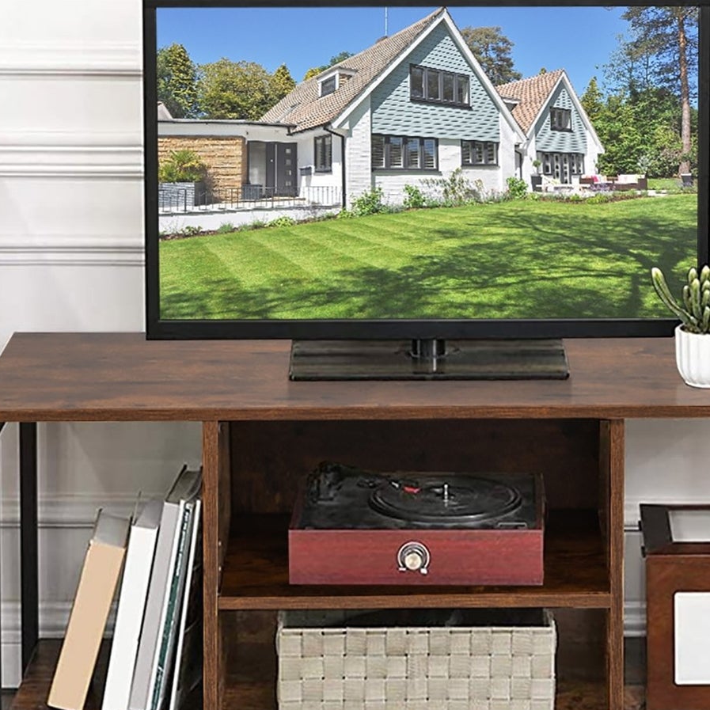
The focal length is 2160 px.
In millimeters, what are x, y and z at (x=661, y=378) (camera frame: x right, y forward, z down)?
(446, 3129, 35)

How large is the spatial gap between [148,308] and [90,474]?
0.48 m

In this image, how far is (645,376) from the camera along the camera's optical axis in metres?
3.15

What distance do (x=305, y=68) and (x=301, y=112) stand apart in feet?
0.22

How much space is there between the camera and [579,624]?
3500 millimetres

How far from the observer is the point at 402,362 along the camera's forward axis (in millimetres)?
3222

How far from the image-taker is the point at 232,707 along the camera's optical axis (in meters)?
3.24

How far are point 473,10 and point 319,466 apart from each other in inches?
29.4

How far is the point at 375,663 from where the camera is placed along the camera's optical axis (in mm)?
3137

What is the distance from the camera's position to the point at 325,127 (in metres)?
3.21

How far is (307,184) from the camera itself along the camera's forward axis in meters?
3.22

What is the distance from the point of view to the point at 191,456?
11.7 ft

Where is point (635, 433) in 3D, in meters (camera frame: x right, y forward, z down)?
(0.46, 3.56, 0.13)

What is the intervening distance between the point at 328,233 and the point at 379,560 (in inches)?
19.6

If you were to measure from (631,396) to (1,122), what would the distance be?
1.14m

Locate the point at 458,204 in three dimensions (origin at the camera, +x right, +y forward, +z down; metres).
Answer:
(0.15, 3.22, -0.22)

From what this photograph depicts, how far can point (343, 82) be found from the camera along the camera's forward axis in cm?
319

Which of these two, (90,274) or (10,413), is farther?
(90,274)

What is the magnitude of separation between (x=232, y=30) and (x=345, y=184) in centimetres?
28
